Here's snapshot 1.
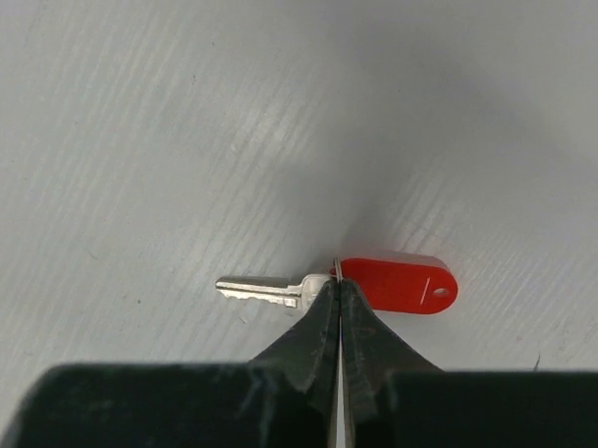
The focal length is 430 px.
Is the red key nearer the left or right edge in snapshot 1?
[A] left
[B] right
B
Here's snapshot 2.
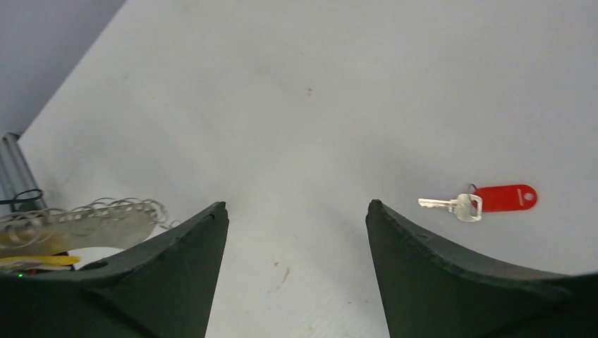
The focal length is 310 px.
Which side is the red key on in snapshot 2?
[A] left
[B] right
B
